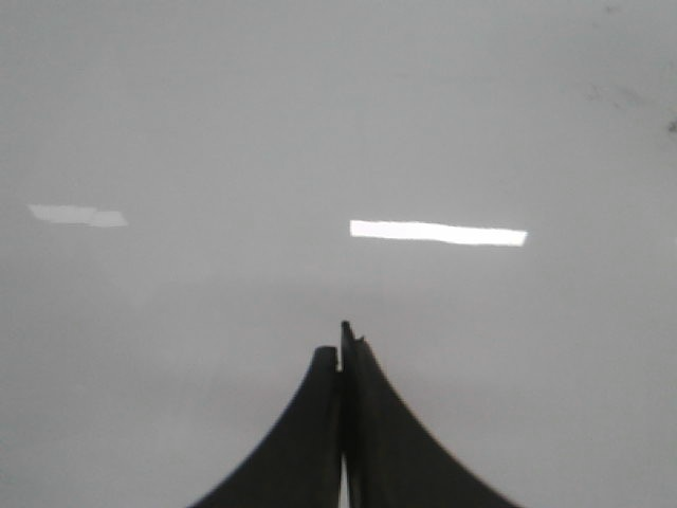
Camera-to-point at (380, 382) range (millimetres)? A rough figure will do. -> Its depth is about 94 mm.
Kindly provide the distance between the point at (447, 346) and the bare board near (477, 116). Answer in millimetres. A rough figure will do. -> Close to 146 mm.
Distance of the bare board near (477, 116) from the lens (millimetres)? A rough figure will do. -> The bare board near (477, 116) sits about 333 mm away.
Please tell me the depth of the point at (487, 187) as seen from the camera. Answer in millimetres. A rough figure will do. -> Estimated at 327 mm.
please estimate depth for the point at (447, 346)
Answer in millimetres. A rough figure will do. -> 323 mm or so.
Estimate how far from the lens the point at (345, 441) is. Answer in millimetres. A rough figure will do. -> Roughly 95 mm.
